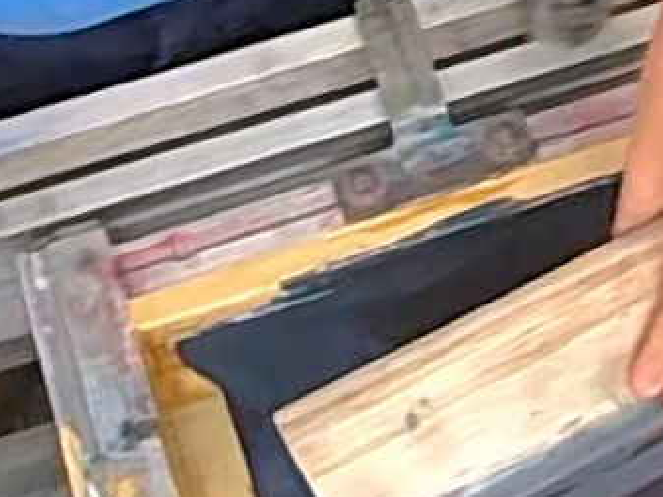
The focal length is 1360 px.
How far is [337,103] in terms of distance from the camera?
1.948ft

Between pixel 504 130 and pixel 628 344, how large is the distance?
0.430ft

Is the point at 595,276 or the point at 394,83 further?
the point at 394,83

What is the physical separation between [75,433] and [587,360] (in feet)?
0.686

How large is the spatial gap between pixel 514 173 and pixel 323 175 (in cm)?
8.1

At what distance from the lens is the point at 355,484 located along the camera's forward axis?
471 millimetres

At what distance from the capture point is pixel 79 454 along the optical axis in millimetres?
546

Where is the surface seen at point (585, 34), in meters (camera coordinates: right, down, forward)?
(0.108, -0.091, 0.576)

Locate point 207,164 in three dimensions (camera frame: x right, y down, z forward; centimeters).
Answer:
(-5.3, -3.6, 59.7)

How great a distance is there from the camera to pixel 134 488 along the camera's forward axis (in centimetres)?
53.8

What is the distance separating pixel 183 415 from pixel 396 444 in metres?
0.133

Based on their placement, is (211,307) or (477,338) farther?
(211,307)

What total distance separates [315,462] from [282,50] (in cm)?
20.3

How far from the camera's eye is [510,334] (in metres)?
0.455

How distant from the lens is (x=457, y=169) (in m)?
0.568

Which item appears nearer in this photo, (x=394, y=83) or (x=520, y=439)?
(x=520, y=439)

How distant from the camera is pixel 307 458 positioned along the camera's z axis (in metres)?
0.461

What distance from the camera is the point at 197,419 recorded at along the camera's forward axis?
57.1cm

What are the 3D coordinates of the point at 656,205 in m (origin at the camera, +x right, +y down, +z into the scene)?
(0.110, -0.015, 0.453)

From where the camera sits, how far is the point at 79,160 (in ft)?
1.958

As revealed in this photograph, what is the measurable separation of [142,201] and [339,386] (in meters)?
0.169
